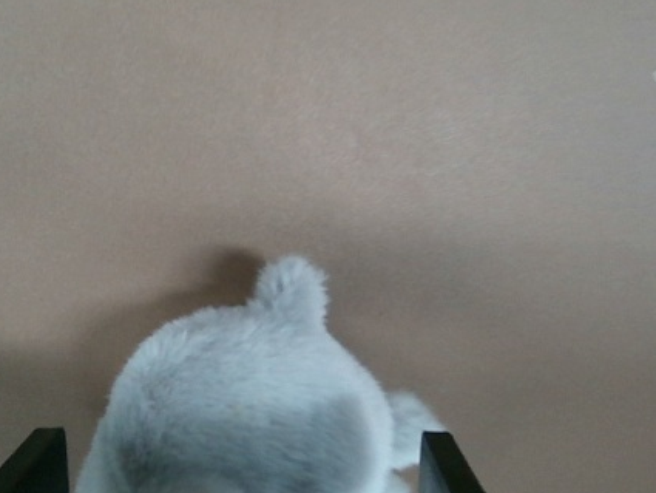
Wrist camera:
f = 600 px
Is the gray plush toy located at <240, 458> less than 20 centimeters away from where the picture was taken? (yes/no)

yes

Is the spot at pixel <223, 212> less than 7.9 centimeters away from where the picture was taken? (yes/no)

no

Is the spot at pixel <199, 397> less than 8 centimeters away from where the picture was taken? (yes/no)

no

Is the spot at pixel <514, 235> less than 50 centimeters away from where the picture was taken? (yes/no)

yes

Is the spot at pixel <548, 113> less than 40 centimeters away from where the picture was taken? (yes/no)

yes

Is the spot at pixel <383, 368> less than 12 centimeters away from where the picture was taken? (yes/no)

no

